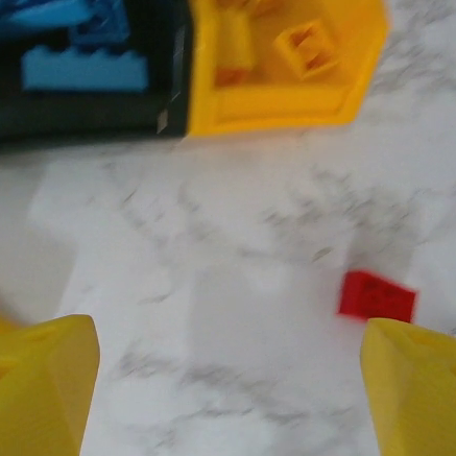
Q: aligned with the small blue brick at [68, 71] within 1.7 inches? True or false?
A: false
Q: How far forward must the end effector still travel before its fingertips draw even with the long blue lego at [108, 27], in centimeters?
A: roughly 18.9 centimeters
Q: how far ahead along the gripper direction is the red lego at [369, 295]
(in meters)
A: roughly 0.140 meters
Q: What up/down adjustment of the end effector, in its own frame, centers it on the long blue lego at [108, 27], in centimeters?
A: 4.9 centimeters up
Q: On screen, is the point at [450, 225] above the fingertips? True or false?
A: true
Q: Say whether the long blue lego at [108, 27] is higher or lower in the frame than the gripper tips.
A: higher
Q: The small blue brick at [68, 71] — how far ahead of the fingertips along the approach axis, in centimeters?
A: roughly 15.5 centimeters
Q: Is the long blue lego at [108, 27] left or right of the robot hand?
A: left
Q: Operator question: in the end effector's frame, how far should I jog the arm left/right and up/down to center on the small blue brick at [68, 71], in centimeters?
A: 8.8 centimeters to the left; 3.1 centimeters up
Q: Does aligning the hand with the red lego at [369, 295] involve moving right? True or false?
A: true
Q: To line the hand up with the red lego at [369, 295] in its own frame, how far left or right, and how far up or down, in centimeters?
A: 9.2 centimeters to the right; 10.9 centimeters down
